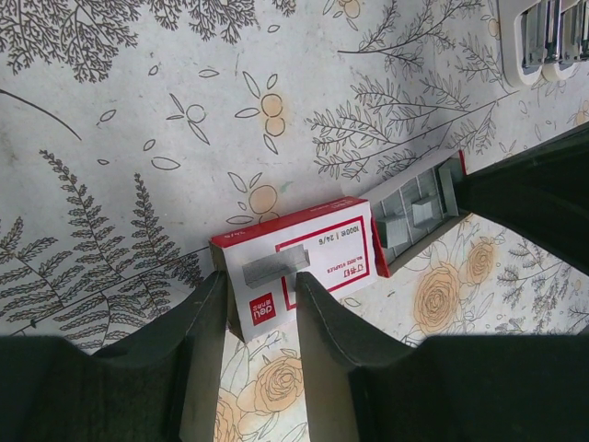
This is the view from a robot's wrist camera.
Between the spot at (x=587, y=287) and the spot at (x=272, y=358), the one that comes first in depth is the spot at (x=272, y=358).
The spot at (x=264, y=46) and the spot at (x=193, y=114) sit about four centimetres from each other.
The spot at (x=578, y=168) lies at roughly sixteen centimetres from the camera.
Relative to the camera, the spot at (x=472, y=103) sits at a depth of twenty-two centimetres.
The distance between the lens and the spot at (x=264, y=46) is fifteen centimetres.
distance from the spot at (x=587, y=287) to the spot at (x=292, y=304) is roughly thirty centimetres
The range from the camera to the spot at (x=292, y=304) is fifteen centimetres.
The 3D distance between the spot at (x=272, y=358) and the spot at (x=578, y=168) comes to fifteen centimetres.
